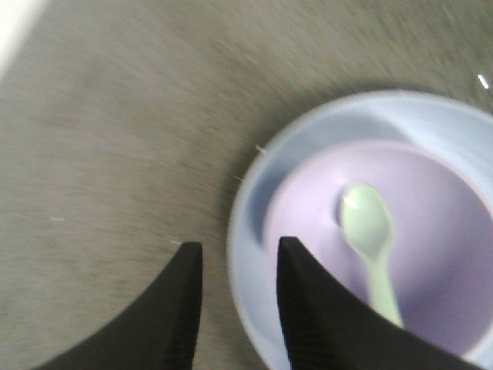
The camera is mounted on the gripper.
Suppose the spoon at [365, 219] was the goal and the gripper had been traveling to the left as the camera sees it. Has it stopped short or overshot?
overshot

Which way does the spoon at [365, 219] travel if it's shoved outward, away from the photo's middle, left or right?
right

